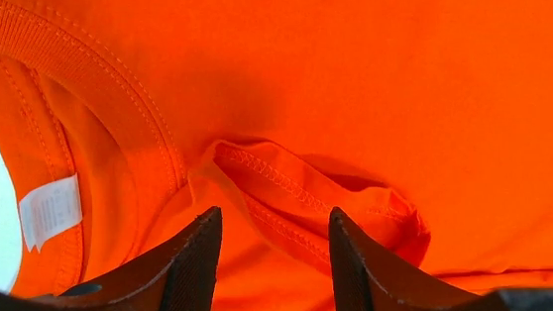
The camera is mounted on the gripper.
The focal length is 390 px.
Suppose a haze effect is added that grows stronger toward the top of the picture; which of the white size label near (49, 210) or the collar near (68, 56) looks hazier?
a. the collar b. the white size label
a
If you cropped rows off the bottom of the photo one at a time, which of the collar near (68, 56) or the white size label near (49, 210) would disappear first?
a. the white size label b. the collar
a
